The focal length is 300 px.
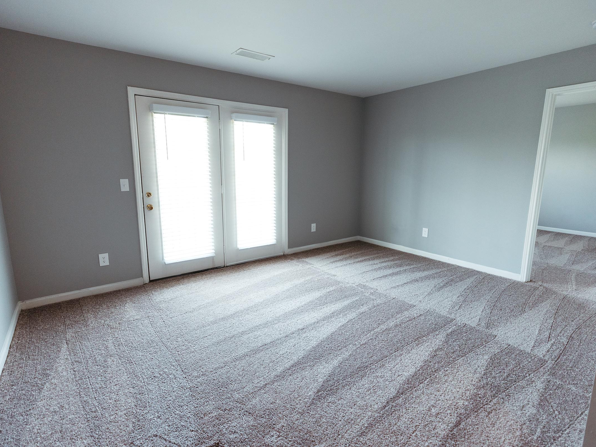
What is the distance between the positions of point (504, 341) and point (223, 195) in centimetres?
322

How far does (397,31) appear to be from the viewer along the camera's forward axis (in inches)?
102

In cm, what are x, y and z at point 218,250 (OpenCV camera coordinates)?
(-103, 35, 393)

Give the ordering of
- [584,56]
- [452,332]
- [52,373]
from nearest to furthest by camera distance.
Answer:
1. [52,373]
2. [452,332]
3. [584,56]

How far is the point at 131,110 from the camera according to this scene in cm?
314

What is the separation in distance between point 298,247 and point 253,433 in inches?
131

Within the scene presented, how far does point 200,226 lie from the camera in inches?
146

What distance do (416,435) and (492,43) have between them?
3.32 meters

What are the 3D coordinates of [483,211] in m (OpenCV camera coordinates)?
(2.37, -0.16, 3.89)

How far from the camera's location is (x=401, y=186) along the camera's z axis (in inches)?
188

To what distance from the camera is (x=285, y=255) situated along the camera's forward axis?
15.1 ft

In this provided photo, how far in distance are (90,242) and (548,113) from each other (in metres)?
4.98

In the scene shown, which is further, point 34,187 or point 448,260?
point 448,260

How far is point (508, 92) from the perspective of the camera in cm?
350

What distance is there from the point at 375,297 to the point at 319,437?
1792 millimetres

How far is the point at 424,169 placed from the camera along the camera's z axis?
176 inches

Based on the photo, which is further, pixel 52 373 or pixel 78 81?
pixel 78 81

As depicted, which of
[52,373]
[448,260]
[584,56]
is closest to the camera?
[52,373]

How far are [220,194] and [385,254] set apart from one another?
263 centimetres

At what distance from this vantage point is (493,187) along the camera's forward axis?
12.4 feet

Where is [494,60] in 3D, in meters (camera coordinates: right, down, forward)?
(2.16, -1.80, 3.34)

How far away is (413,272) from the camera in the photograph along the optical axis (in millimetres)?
3902

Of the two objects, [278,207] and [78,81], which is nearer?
[78,81]
